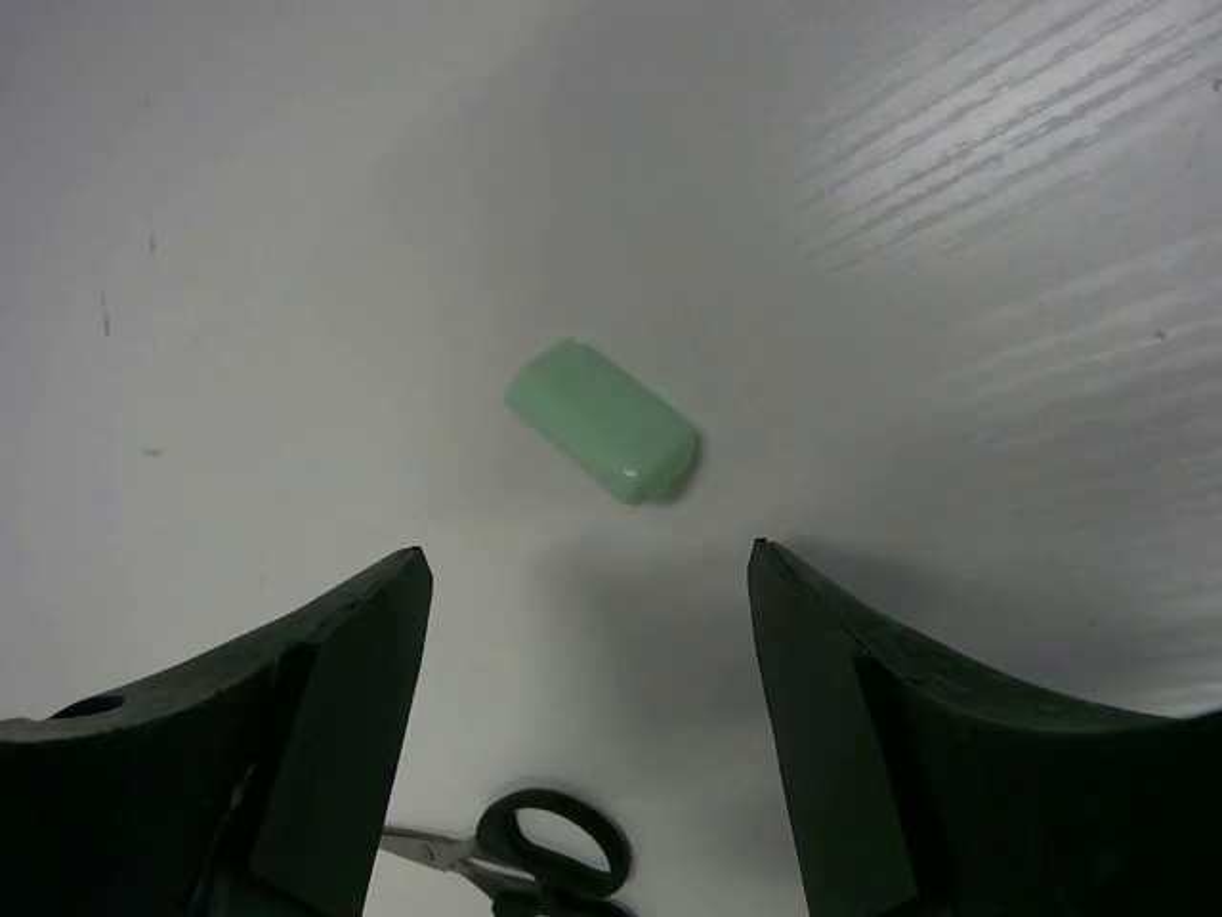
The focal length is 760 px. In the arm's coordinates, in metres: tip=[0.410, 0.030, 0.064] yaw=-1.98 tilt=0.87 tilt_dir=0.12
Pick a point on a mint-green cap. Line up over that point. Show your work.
Mint-green cap: at (634, 444)
Spot straight below the gripper: (671, 524)
Error right in the image ≈ -0.002 m
Error up in the image ≈ 0.021 m
Image right, in the arm's axes = (cos(yaw), sin(yaw)) = (cos(-1.98), sin(-1.98)) = (-0.398, -0.917)
Image up, in the arm's axes = (-sin(yaw), cos(yaw)) = (0.917, -0.398)
Move = error right × image right + error up × image up = -0.002 × (-0.398, -0.917) + 0.021 × (0.917, -0.398) = (0.020, -0.007) m
Goal = tip + move = (0.410, 0.030) + (0.020, -0.007) = (0.430, 0.023) m
Distance to move = √(0.020² + (-0.007)²) = 0.021 m
Lined up before moving (within 0.02 m)? 0.021 ≥ 0.02, so no
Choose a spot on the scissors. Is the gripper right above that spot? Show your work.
Scissors: at (527, 879)
Spot straight below the gripper: (671, 524)
Error right in the image ≈ -0.051 m
Error up in the image ≈ -0.117 m
Image right, in the arm's axes = (cos(yaw), sin(yaw)) = (cos(-1.98), sin(-1.98)) = (-0.398, -0.917)
Image up, in the arm's axes = (-sin(yaw), cos(yaw)) = (0.917, -0.398)
Move = error right × image right + error up × image up = -0.051 × (-0.398, -0.917) + (-0.117) × (0.917, -0.398) = (-0.087, 0.093) m
Goal = tip + move = (0.410, 0.030) + (-0.087, 0.093) = (0.323, 0.123) m
Distance to move = √((-0.087)² + 0.093²) = 0.127 m
Lined up (within 0.02 m)? 0.127 ≥ 0.02, so no
